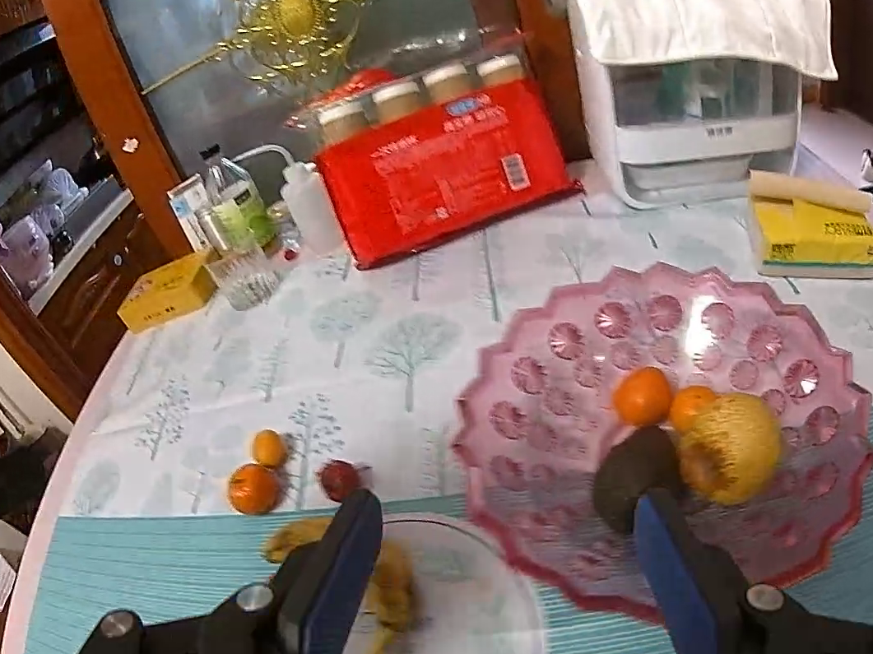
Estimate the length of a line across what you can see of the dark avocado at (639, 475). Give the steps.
True size ≈ 6.4 cm
Edge pixels: (595, 510), (675, 448)
Size in pixels = √((675 - 595)² + (510 - 448)²) = 101 px
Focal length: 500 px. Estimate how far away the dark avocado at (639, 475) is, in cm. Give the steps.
Depth = focal length × true size / size in pixels = 500 × 6.4 / 101 = 31.7 cm
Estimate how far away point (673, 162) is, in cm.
52.9
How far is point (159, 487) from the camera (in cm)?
43.0
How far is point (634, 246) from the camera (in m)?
0.529
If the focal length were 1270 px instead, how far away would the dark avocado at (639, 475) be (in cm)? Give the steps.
Depth = focal length × true size / size in pixels = 1270 × 6.4 / 101 = 80.5 cm
